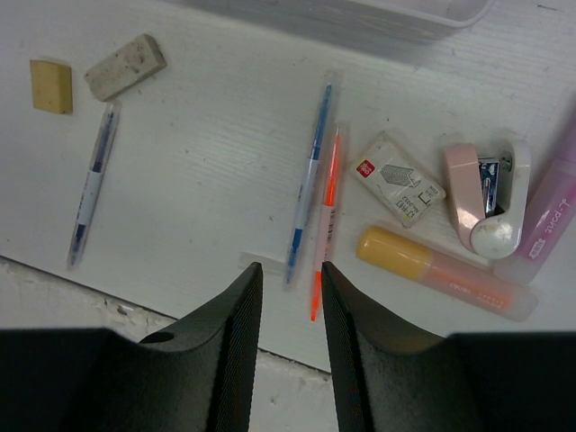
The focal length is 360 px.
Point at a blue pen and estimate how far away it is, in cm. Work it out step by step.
Position in the image: (309, 182)
Edge pixels: (287, 283), (329, 83)
Size in the image = √((329 − 287)² + (283 − 83)²) = 204 px
Physical size ≈ 14.0 cm
Depth = focal length × physical size / size in the image = 360 × 14.0 / 204 = 24.7 cm
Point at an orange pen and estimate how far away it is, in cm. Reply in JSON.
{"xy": [328, 206], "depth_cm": 23.0}
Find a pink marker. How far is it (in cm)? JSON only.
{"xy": [551, 211], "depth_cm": 19.6}
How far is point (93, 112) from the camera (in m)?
0.250
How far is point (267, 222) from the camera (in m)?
0.251
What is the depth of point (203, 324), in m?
0.083
